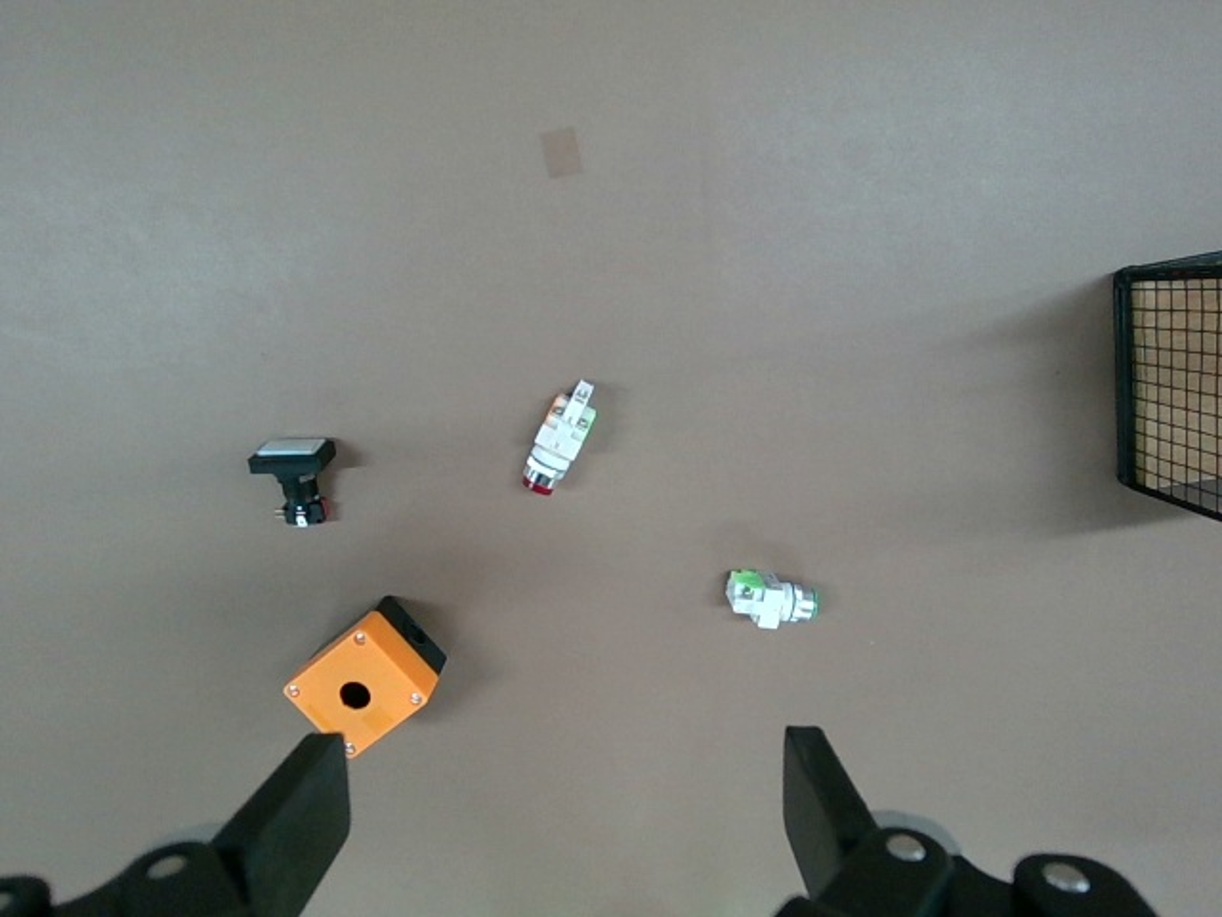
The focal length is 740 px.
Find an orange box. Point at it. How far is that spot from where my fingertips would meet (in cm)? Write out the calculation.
Where the fingertips would meet: pixel (570, 746), depth ≈ 16.4 cm
Orange box: pixel (371, 679), depth ≈ 50.9 cm
Ahead = object depth - fingertip depth = 50.9 - 16.4 = 34.5 cm
Right of the fingertips ≈ -15.9 cm
Down from the fingertips ≈ 8.4 cm
Total distance = √(ahead² + right² + down²) = √(34.5² + (-15.9)² + 8.4²) = 38.9 cm
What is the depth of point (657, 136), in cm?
49.1
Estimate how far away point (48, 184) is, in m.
0.497
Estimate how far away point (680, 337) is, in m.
0.521
